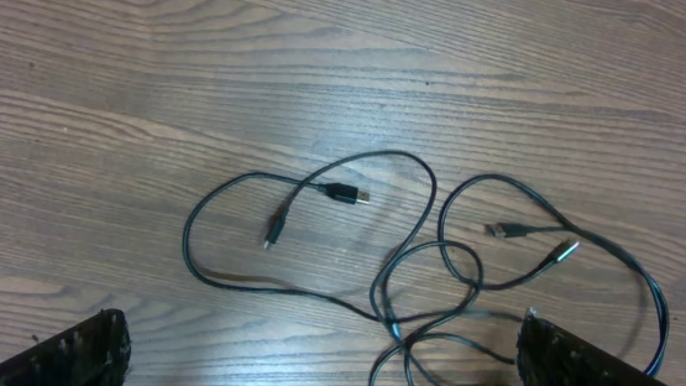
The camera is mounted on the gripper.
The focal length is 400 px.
> Tell me if the point at (407, 260) is nearer to the camera than 80 cm.
yep
> Guess how far the point at (58, 158) is from the lens.
34.5 cm
> Guess how far the point at (441, 227) is from the lens.
40.2 cm
> How far is the point at (554, 10) from where the picture was taken?
40.3 cm
> What depth does the camera see the point at (474, 208) at?
40.6 cm
